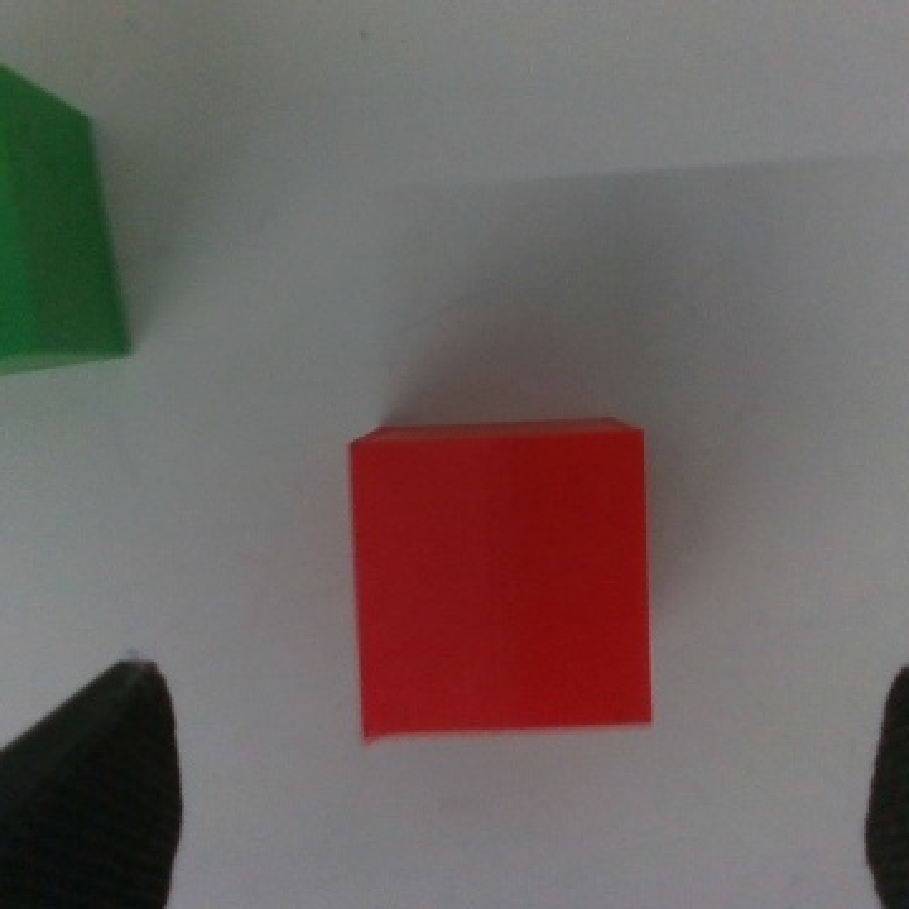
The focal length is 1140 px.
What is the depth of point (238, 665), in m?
0.244
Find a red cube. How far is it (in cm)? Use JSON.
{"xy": [501, 571], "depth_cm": 18.5}
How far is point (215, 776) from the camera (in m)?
0.246
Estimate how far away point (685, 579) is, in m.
0.240
